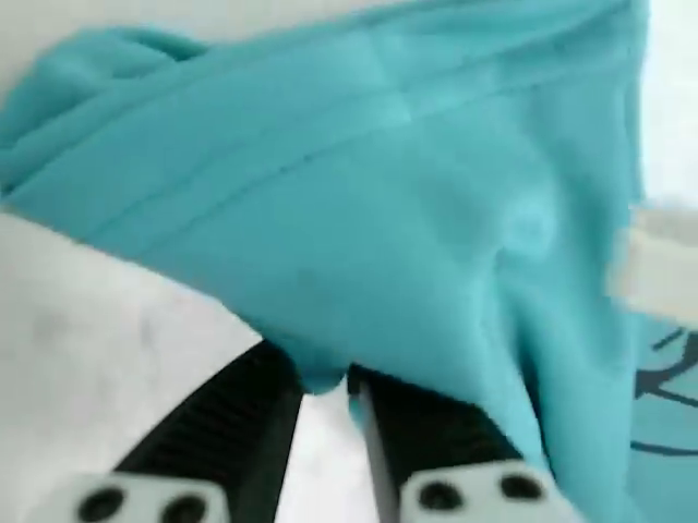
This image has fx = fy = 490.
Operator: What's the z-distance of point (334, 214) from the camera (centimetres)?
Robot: Approximately 11.6 centimetres.
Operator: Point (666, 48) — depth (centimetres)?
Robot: Close to 10.8 centimetres.
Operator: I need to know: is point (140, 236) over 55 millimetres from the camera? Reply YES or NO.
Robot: YES
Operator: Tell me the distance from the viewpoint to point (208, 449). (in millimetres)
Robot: That's 85 millimetres.
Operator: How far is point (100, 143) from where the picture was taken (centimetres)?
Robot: 11.0 centimetres from the camera.
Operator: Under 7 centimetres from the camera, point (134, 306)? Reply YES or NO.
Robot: NO
